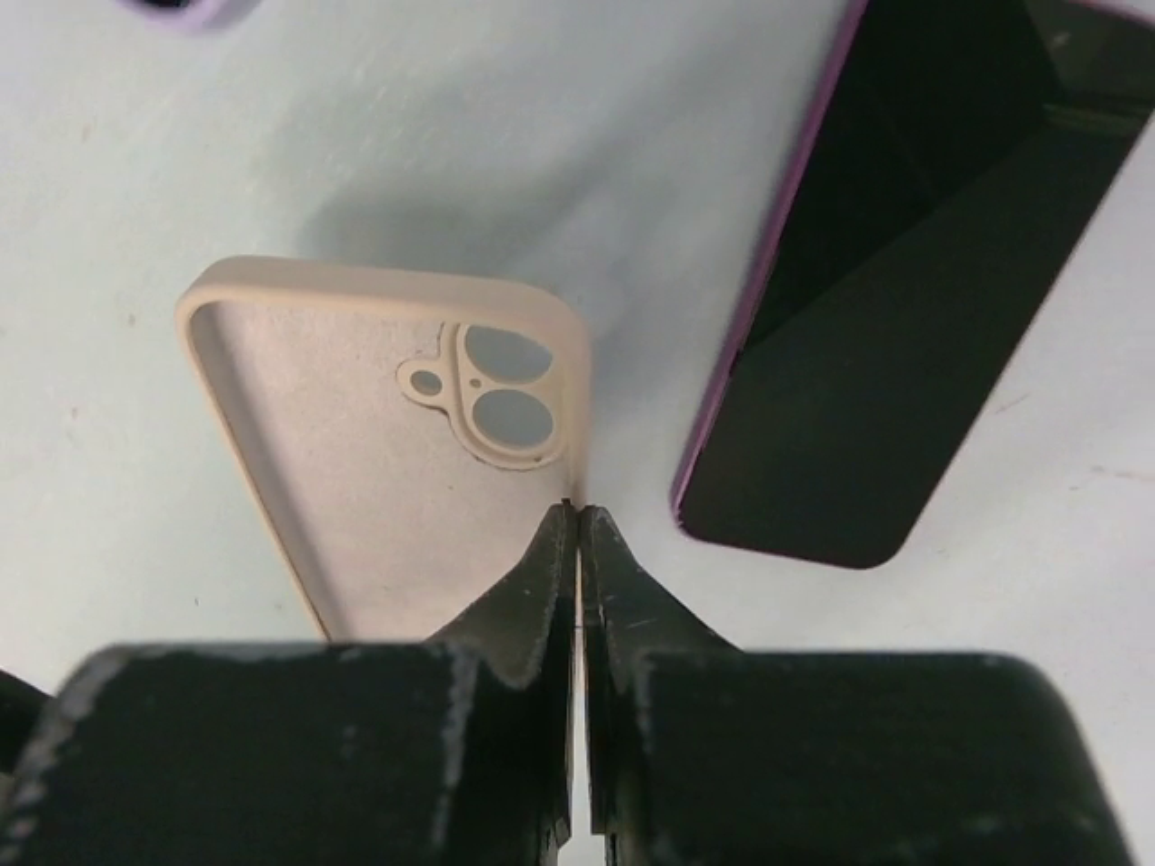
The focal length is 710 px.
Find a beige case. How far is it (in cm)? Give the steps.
Location: (351, 386)
Opposite edges: (233, 448), (585, 448)
Apparent size = 585 − 233 = 352 px
Physical size ≈ 7.4 cm
Distance = focal length × physical size / apparent size = 710 × 7.4 / 352 = 14.9 cm
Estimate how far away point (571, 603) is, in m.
0.095
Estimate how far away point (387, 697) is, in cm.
3.3
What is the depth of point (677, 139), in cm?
15.7
